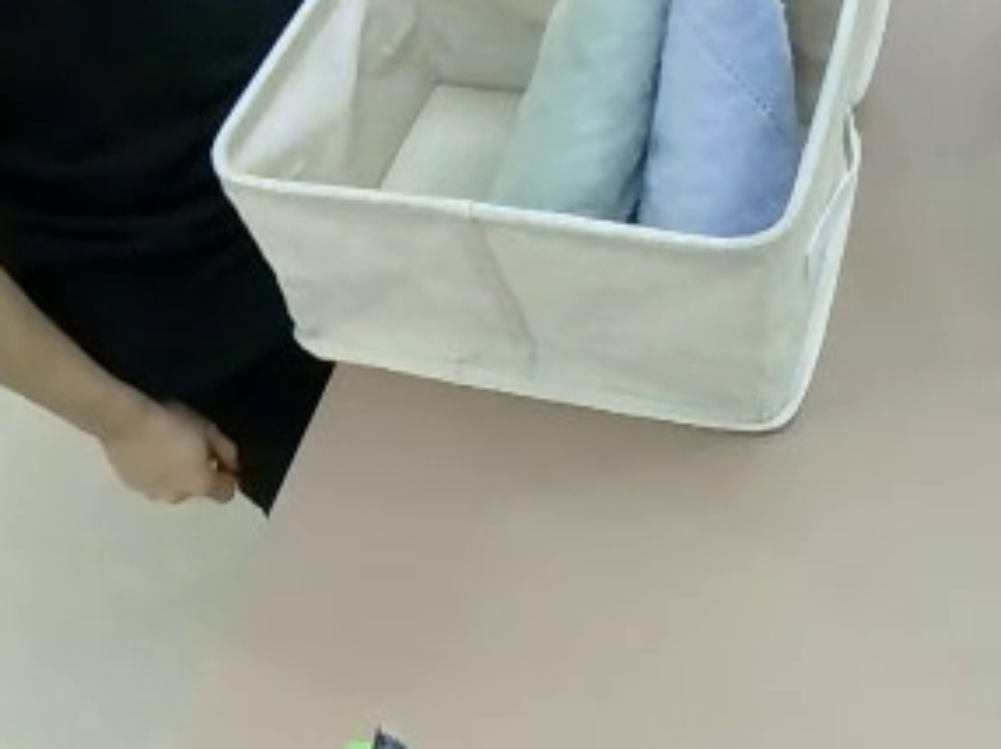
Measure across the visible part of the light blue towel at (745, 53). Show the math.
Real size ~ 6.0 cm
Endpoints: (668, 42), (792, 61)
Apparent size = sqrt((792 - 668)**2 + (61 - 42)**2) = 125 px
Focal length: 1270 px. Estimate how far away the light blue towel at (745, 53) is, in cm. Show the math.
Depth = focal length * real size / apparent size = 1270 * 6.0 / 125 = 61.0 cm
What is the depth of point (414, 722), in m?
0.557
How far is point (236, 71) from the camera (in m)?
0.784
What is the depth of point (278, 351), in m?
0.932
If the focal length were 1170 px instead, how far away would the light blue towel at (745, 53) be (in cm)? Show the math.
Depth = focal length * real size / apparent size = 1170 * 6.0 / 125 = 56.2 cm
